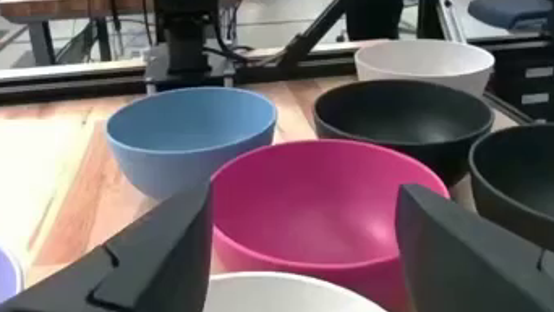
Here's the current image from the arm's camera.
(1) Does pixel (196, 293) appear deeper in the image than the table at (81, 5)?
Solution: No
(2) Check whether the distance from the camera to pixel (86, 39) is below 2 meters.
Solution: No
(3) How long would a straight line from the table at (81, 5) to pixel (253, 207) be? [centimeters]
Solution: 157.8 centimeters
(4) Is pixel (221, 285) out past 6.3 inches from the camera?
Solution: Yes
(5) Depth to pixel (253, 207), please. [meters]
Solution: 0.386 meters
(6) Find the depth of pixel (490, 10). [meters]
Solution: 3.193 meters
